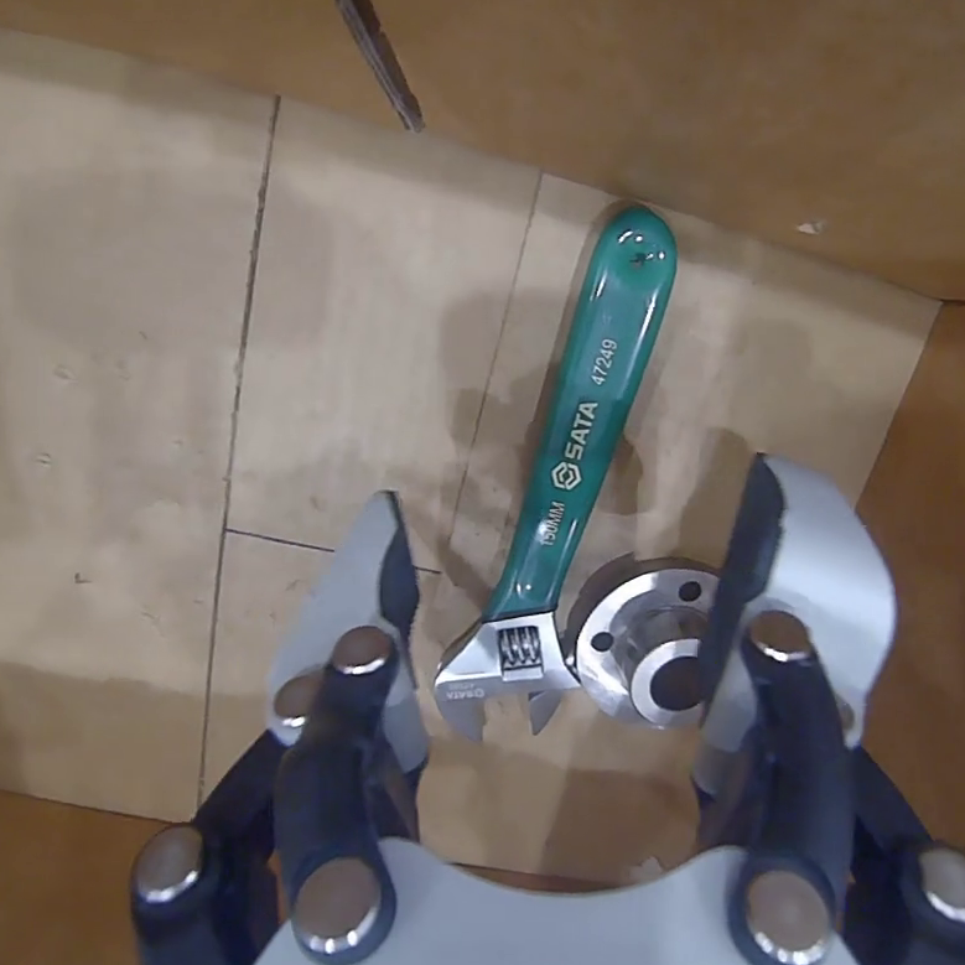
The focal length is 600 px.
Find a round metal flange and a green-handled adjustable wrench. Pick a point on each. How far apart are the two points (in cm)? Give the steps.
Round metal flange: pixel (639, 618), depth: about 17.5 cm
Green-handled adjustable wrench: pixel (513, 649), depth: about 17.5 cm
Difference in the image plane: about 3.8 cm
Depth difference = 17.5 - 17.5 = 0.0 cm
Distance = sqrt(difference in the image plane^2 + depth difference^2) = sqrt(3.8^2 + 0.0^2) = 3.8 cm
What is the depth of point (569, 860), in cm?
21.5
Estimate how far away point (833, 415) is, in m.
0.16
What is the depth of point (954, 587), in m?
0.13
